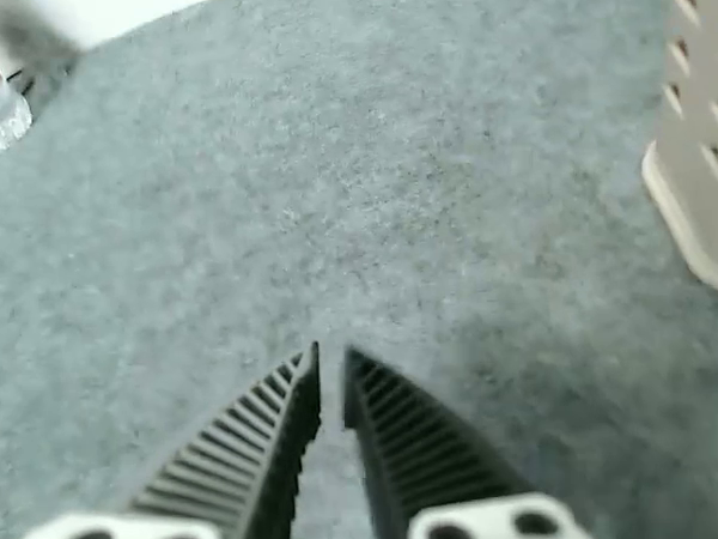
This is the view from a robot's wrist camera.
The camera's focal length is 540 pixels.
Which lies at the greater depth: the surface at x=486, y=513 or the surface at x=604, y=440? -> the surface at x=604, y=440
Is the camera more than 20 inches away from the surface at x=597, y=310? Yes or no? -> no
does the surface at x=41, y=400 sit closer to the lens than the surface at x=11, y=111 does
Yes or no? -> yes
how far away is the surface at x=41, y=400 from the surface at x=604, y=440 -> 9 inches
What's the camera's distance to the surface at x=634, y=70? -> 9 inches
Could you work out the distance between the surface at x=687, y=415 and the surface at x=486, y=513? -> 5 inches
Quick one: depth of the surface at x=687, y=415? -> 6 inches
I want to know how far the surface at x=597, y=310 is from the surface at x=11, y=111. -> 16 inches
